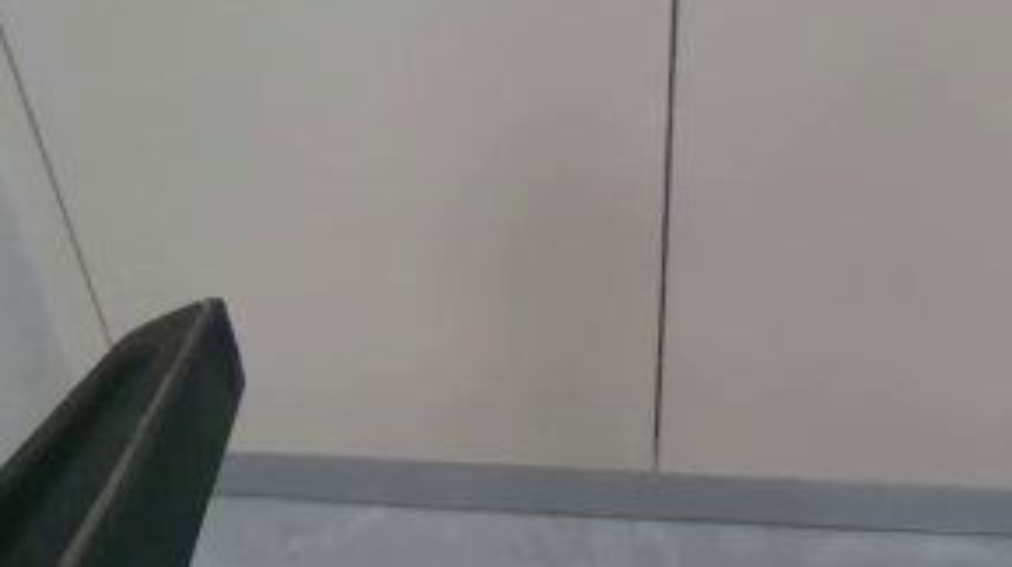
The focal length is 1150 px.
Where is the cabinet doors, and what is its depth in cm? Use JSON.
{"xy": [656, 54], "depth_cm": 66.0}
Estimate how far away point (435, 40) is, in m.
0.67
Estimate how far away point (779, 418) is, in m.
0.85
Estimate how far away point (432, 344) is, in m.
0.82
